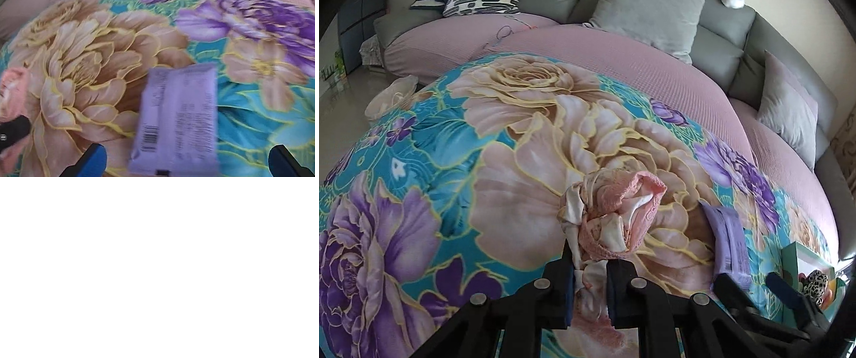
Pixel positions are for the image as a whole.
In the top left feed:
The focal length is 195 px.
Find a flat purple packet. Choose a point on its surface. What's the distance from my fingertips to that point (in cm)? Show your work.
Where the fingertips would meet: at (187, 141), depth ~ 12.9 cm
Flat purple packet: at (177, 121), depth ~ 13.4 cm
Ahead = object depth - fingertip depth = 13.4 - 12.9 = 0.5 cm
Right of the fingertips ~ -0.6 cm
Down from the fingertips ~ -1.3 cm
Distance = sqrt(ahead**2 + right**2 + down**2) = sqrt(0.5**2 + (-0.6)**2 + (-1.3)**2) = 1.5 cm
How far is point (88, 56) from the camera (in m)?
0.212
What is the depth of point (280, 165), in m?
0.088
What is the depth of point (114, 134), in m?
0.149
